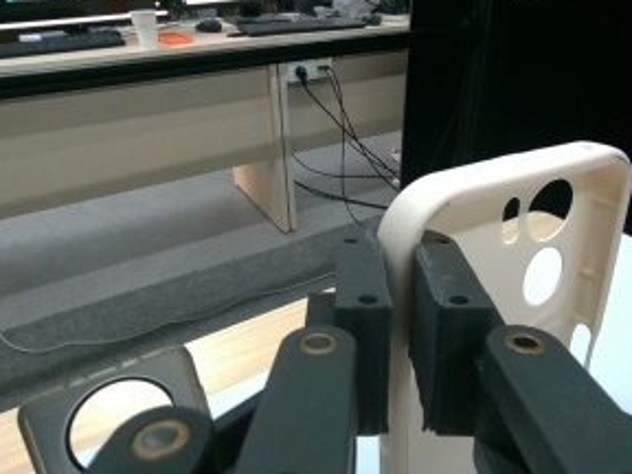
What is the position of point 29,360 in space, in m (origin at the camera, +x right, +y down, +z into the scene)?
(-0.832, 0.362, 1.449)

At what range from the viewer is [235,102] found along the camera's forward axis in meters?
1.627

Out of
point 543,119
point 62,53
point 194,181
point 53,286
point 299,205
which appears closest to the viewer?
point 543,119

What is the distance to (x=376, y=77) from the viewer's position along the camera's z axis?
1.781 m

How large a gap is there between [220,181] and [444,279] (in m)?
2.419

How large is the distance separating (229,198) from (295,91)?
29.64 inches

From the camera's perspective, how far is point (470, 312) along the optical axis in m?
0.075

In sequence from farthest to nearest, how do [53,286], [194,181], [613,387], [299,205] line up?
[194,181] → [299,205] → [53,286] → [613,387]

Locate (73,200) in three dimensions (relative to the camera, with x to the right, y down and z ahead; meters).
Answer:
(-0.762, -0.114, 1.558)

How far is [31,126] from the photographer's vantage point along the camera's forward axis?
55.37 inches

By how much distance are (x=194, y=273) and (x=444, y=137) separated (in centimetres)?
101.0

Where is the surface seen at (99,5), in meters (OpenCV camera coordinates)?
(-0.727, -0.783, 1.656)

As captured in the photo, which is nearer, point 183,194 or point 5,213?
point 5,213

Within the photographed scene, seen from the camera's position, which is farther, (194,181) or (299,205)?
(194,181)

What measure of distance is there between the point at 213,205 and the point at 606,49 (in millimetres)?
1658

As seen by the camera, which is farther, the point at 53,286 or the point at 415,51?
the point at 53,286

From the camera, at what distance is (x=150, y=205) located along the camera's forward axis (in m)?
2.257

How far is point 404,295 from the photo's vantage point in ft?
0.345

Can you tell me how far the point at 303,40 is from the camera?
1.217 metres

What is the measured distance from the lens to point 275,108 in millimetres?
1684

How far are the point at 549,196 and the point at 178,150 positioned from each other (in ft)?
3.884

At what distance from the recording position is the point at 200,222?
208.4cm

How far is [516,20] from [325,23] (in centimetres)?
69.6
